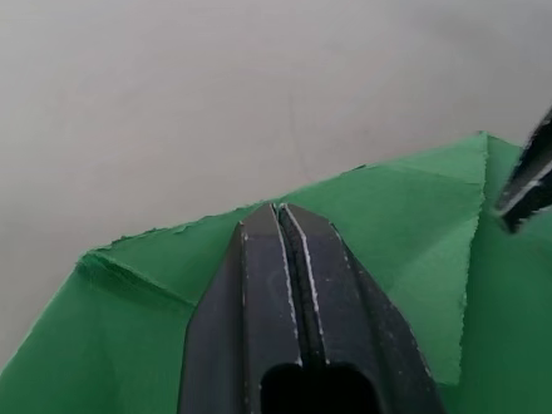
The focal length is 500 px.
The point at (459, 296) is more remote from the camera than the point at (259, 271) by 0.028 meters.
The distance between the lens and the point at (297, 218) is 0.080 meters.
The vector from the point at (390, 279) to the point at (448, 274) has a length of 0.011 meters.
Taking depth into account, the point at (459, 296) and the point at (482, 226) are 0.018 meters apart.
